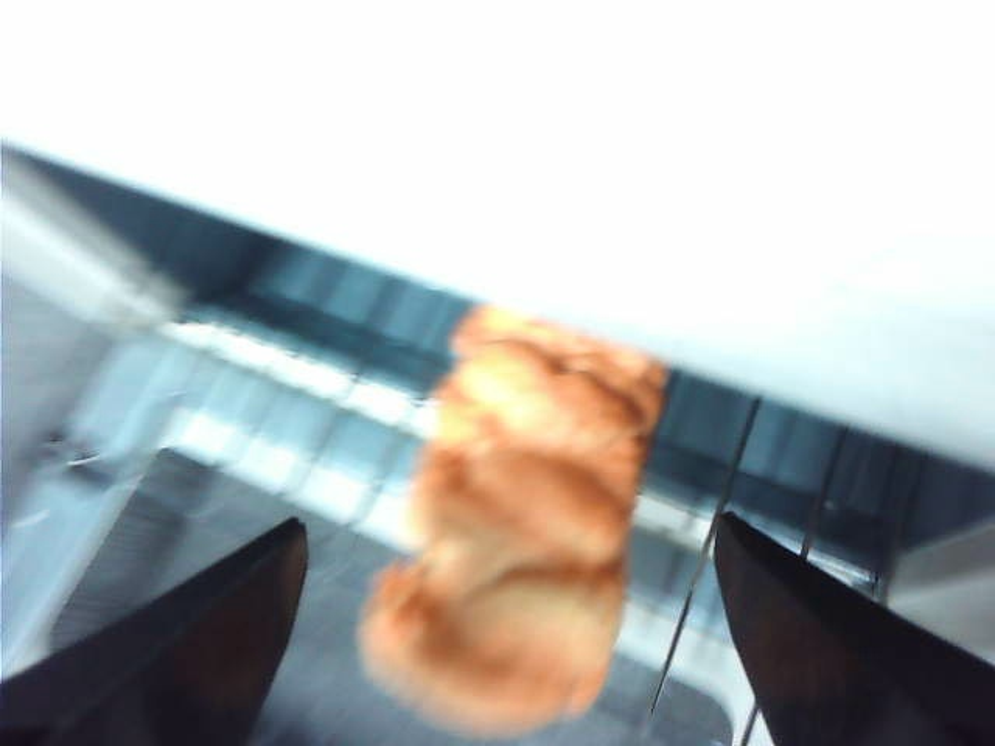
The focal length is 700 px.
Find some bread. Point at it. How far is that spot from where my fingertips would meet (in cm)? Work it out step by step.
Where the fingertips would meet: pixel (515, 539), depth ≈ 12.3 cm
Bread: pixel (529, 515), depth ≈ 14.8 cm
Ahead = object depth − fingertip depth = 14.8 − 12.3 = 2.5 cm
Right of the fingertips ≈ 0.3 cm
Down from the fingertips ≈ 0.1 cm
Straight-line distance = √(ahead² + right² + down²) = √(2.5² + 0.3² + 0.1²) = 2.5 cm
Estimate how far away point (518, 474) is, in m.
0.152
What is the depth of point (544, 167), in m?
0.106
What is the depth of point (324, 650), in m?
0.264
